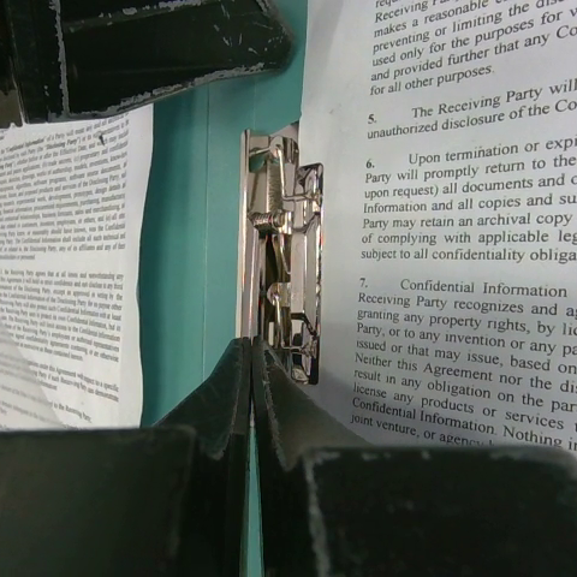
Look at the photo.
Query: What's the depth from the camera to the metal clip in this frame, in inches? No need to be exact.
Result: 6 inches
